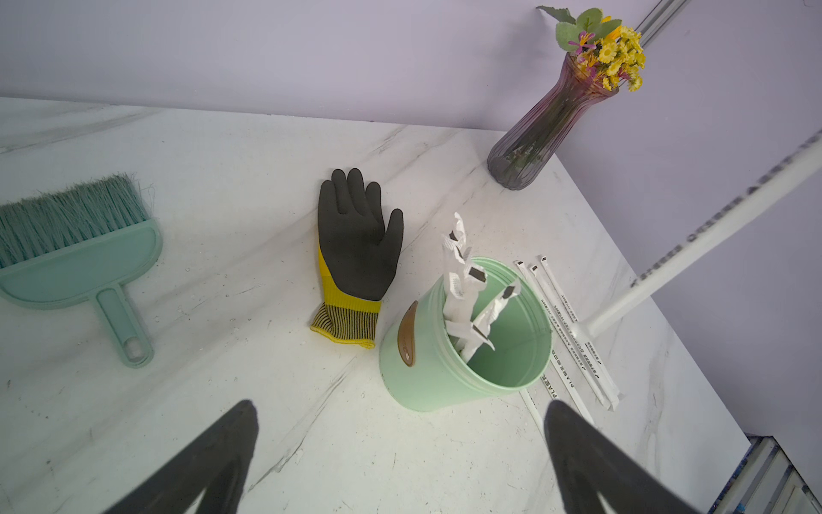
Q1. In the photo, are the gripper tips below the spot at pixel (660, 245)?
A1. Yes.

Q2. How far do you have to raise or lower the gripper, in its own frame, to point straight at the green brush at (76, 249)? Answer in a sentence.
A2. The up/down move of the end effector in its own frame that lines it up with the green brush at (76, 249) is 3.2 cm down.

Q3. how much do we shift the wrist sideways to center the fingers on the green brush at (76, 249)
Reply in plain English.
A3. 31.1 cm left to line up with the green brush at (76, 249).

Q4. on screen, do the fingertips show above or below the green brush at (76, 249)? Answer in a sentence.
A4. The fingertips appear below the green brush at (76, 249) in the photo.

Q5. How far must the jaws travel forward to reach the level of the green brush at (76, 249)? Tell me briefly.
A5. Roughly 18.4 cm ahead of the tips.

